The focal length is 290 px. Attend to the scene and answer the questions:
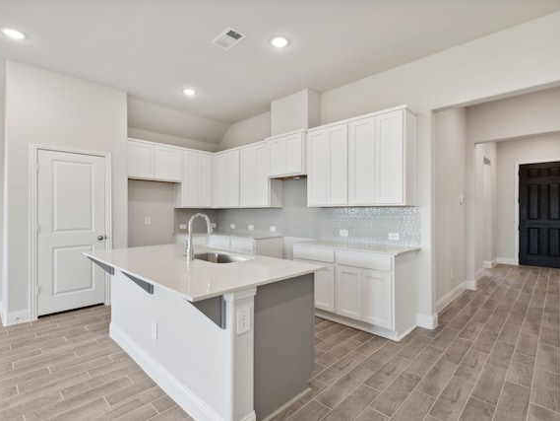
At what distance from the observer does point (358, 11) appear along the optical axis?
7.98 ft

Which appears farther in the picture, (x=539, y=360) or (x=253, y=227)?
(x=253, y=227)

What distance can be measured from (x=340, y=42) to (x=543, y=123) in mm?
3179

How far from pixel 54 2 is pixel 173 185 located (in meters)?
3.24

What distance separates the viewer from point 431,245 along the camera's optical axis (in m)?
3.18

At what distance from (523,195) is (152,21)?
297 inches

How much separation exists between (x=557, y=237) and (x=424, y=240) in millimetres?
4925

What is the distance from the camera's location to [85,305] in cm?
388

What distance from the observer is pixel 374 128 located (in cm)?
321

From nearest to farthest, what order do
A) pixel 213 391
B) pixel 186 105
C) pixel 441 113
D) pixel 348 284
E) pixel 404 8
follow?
pixel 213 391, pixel 404 8, pixel 348 284, pixel 441 113, pixel 186 105

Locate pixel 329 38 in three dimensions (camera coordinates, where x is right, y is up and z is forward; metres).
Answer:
(0.48, 1.66, 2.84)

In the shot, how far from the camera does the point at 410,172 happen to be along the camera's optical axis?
3139mm

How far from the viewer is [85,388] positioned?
7.21 ft

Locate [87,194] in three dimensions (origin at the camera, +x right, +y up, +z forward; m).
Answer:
(-2.51, 0.21, 3.88)

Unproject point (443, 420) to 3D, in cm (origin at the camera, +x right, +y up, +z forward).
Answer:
(101, -130, 180)

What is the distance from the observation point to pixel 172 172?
5.01 m

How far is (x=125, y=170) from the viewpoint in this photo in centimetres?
421

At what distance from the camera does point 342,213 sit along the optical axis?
394 centimetres

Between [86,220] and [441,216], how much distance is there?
458 cm

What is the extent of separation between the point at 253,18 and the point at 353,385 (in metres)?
3.08

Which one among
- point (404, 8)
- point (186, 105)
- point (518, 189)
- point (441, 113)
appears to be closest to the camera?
point (404, 8)

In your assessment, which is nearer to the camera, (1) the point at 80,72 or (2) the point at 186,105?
(1) the point at 80,72

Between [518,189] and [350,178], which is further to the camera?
[518,189]
